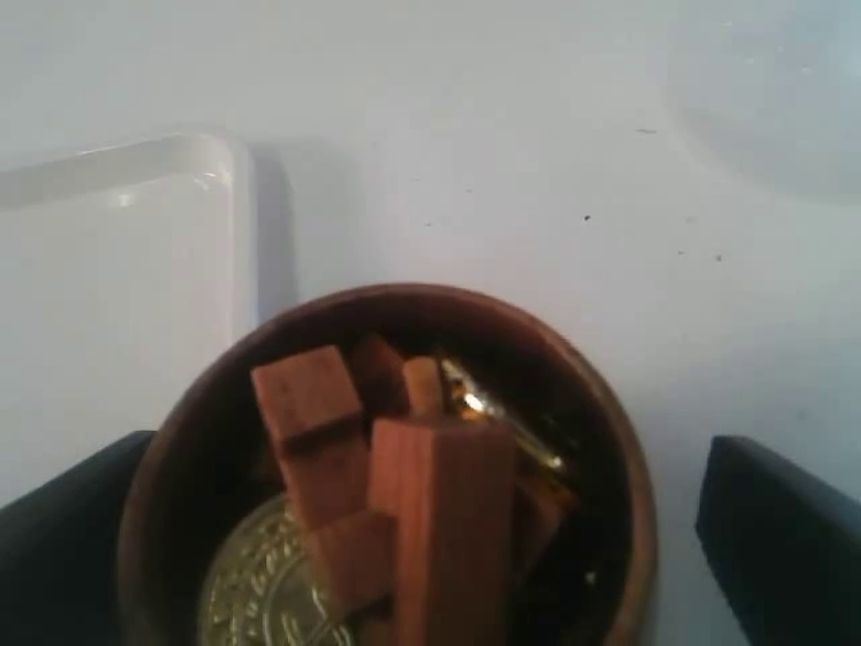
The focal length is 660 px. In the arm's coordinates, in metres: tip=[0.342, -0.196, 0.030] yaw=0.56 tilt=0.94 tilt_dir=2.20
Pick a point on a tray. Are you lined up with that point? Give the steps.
Tray: at (129, 276)
Going straight down, the gripper lands at: (438, 469)
Offset right in the picture ≈ -0.104 m
Offset up in the picture ≈ 0.083 m
Picture right, in the arm's axes = (cos(yaw), sin(yaw)) = (cos(0.56), sin(0.56)) = (0.847, 0.531)
Picture up, in the arm's axes = (-sin(yaw), cos(yaw)) = (-0.531, 0.847)
Move = offset right × picture right + offset up × picture up = -0.104 × (0.847, 0.531) + 0.083 × (-0.531, 0.847) = (-0.132, 0.015) m
Target = tip + move = (0.342, -0.196) + (-0.132, 0.015) = (0.210, -0.181) m
Length of the move = √((-0.132)² + 0.015²) = 0.133 m
Lined up (within 0.02 m)? 0.133 ≥ 0.02, so no
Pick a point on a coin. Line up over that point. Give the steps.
Coin: at (261, 599)
Going straight down, the gripper lands at: (438, 469)
Offset right in the picture ≈ -0.021 m
Offset up in the picture ≈ -0.024 m
Picture right, in the arm's axes = (cos(yaw), sin(yaw)) = (cos(0.56), sin(0.56)) = (0.847, 0.531)
Picture up, in the arm's axes = (-sin(yaw), cos(yaw)) = (-0.531, 0.847)
Move = offset right × picture right + offset up × picture up = -0.021 × (0.847, 0.531) + (-0.024) × (-0.531, 0.847) = (-0.005, -0.031) m
Target = tip + move = (0.342, -0.196) + (-0.005, -0.031) = (0.337, -0.227) m
Length of the move = √((-0.005)² + (-0.031)²) = 0.031 m
Lined up before the move (within 0.02 m)? 0.031 ≥ 0.02, so no
